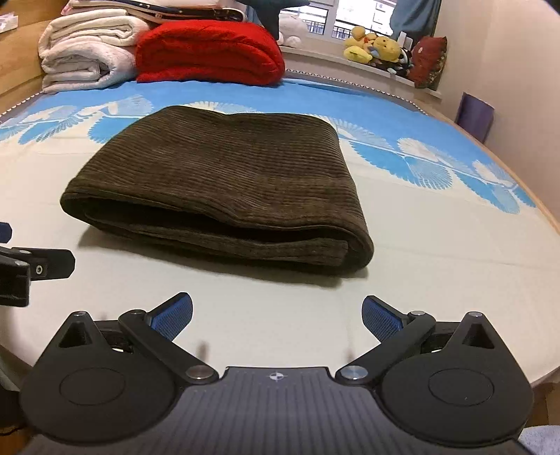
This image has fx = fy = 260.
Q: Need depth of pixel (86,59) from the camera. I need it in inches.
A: 26.4 in.
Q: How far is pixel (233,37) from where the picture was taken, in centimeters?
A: 70.7 cm.
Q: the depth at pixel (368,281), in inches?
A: 10.0 in.
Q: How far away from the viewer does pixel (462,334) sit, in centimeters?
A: 6.6 cm.
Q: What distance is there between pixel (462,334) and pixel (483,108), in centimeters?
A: 156.3 cm.
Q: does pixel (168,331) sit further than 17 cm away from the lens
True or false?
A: False.
